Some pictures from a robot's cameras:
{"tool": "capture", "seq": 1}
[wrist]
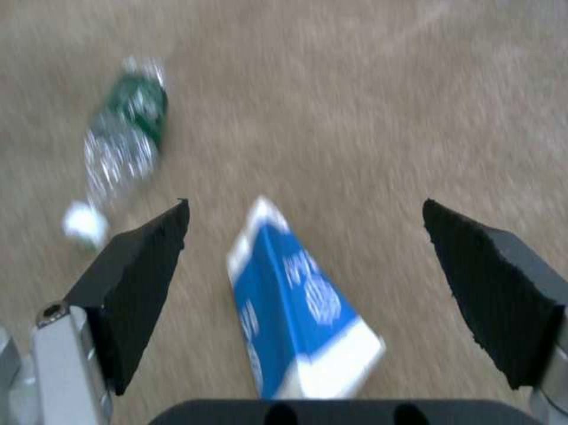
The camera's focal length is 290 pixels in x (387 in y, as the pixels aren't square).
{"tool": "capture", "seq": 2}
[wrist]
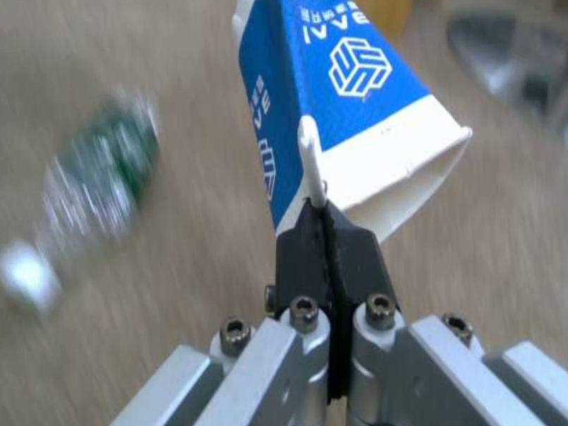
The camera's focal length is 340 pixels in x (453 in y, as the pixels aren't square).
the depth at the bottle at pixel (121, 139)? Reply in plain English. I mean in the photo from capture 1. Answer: The bottle at pixel (121, 139) sits 30.0 cm from the camera.
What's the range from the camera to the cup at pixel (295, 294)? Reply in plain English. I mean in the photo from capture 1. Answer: The cup at pixel (295, 294) lies at roughly 21.0 cm from the camera.
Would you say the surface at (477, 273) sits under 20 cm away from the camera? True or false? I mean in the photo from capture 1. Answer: true
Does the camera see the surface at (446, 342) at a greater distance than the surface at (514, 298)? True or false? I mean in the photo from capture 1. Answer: true
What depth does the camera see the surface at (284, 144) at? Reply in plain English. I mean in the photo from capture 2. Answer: The z-distance from the camera to the surface at (284, 144) is 16.4 cm.
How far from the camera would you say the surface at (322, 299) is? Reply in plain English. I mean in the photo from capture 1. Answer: The surface at (322, 299) is at a depth of 21.2 cm.
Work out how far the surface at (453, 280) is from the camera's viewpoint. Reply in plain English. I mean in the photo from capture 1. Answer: The z-distance from the camera to the surface at (453, 280) is 10.5 cm.
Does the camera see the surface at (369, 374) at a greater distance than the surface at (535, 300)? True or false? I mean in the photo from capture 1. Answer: true
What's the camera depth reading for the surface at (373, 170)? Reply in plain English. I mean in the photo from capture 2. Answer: Seen from the camera, the surface at (373, 170) lies at a depth of 15.0 cm.
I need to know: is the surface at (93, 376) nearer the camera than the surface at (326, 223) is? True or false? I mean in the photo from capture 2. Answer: false
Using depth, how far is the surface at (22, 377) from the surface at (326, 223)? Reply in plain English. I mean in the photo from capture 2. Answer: A string stretched from the surface at (22, 377) to the surface at (326, 223) would measure 25.0 cm.
